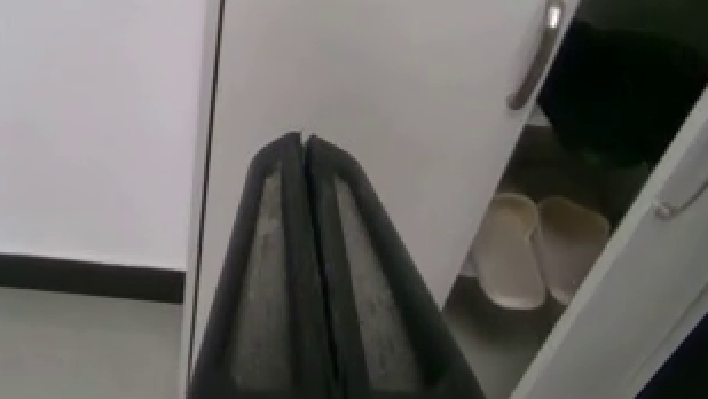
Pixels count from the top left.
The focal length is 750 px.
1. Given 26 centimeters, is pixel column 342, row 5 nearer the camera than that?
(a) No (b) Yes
(a)
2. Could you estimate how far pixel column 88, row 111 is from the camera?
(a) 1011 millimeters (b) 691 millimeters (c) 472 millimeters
(a)
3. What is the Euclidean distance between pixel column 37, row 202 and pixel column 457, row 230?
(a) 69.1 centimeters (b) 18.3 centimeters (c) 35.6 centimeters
(a)
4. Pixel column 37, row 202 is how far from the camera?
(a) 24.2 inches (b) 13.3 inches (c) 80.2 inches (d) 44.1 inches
(d)
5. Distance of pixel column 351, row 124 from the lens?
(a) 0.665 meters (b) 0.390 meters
(a)
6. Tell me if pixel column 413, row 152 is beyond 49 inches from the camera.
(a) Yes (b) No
(b)
